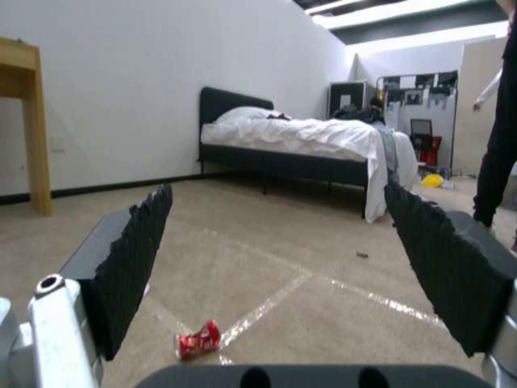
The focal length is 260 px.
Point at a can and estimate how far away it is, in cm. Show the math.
Position in the image: (198, 340)
Opposite edges: (176, 347), (220, 332)
Apparent size = sqrt((220 - 176)^2 + (347 - 332)^2) = 46 px
Physical size: about 12.0 cm
Depth = focal length * physical size / apparent size = 260 * 12.0 / 46 = 67.8 cm
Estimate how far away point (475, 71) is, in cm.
449.2
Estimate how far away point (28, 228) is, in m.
1.492
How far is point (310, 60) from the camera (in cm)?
504.4
